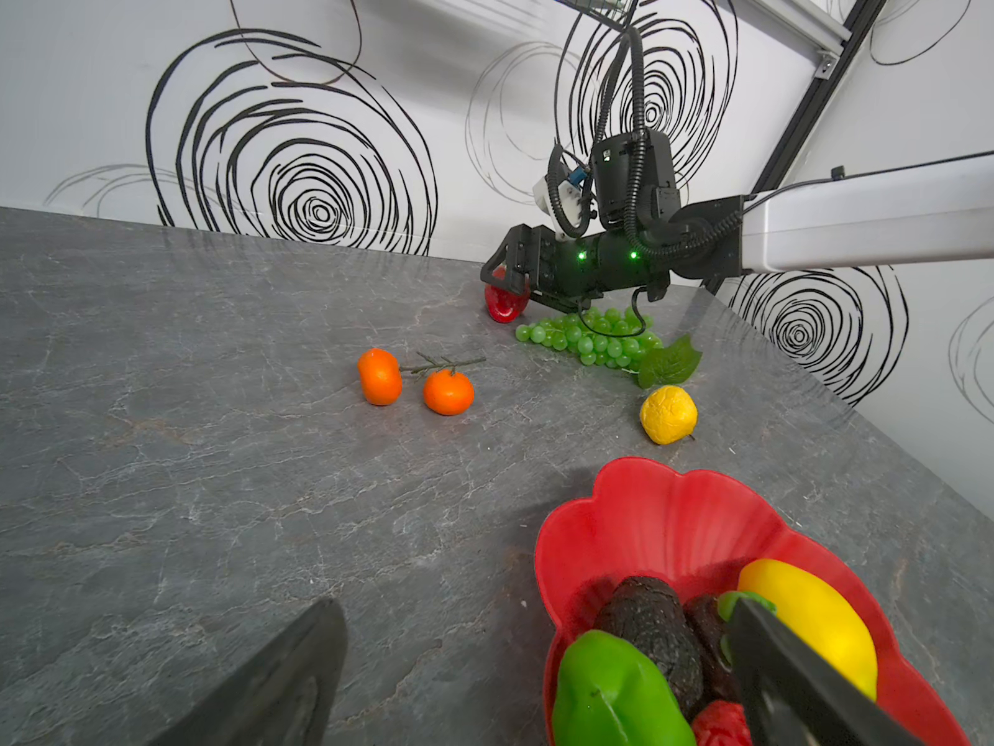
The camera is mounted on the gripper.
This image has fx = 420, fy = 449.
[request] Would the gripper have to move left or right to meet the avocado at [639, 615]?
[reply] Right for the avocado at [639, 615].
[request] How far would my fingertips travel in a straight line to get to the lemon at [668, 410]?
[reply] I'd put it at 0.338 m.
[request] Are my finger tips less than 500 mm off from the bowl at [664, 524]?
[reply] Yes.
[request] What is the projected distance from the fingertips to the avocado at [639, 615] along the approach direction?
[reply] About 0.081 m.
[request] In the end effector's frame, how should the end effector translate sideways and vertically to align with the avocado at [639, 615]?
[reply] Move 0.055 m right and 0.113 m down.
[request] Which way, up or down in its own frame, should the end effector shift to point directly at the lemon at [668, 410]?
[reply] Move the gripper down.
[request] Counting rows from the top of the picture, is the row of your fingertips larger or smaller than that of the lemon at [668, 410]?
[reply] The row number is larger for the fingertips.
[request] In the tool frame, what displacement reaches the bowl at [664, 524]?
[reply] Move the gripper 0.099 m right, 0.147 m down and 0.176 m forward.
